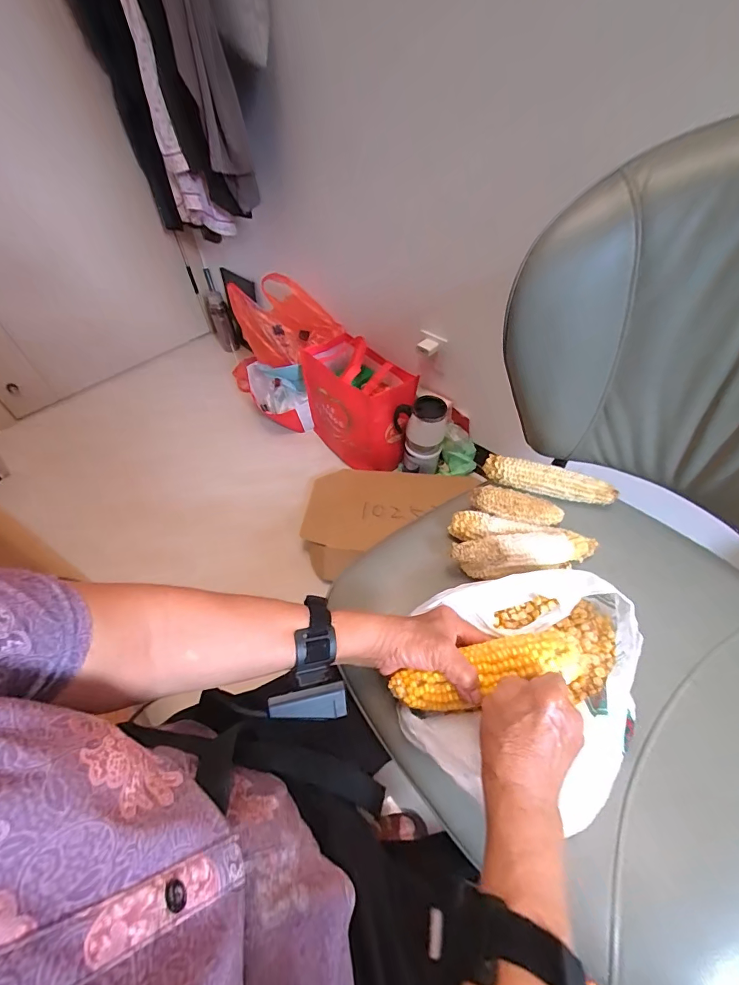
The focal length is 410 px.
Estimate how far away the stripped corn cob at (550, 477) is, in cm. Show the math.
Edges: (483, 465), (617, 498)
Real span: about 19.1 cm
Span in pixels = sqrt((617 - 483)^2 + (498 - 465)^2) = 138 px
Depth = focal length * real span / span in pixels = 410 * 19.1 / 138 = 56.7 cm
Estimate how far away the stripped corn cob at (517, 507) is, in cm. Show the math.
Edges: (472, 495), (564, 515)
Real span: about 11.7 cm
Span in pixels = sqrt((564 - 472)^2 + (515 - 495)^2) = 94 px
Depth = focal length * real span / span in pixels = 410 * 11.7 / 94 = 51.0 cm
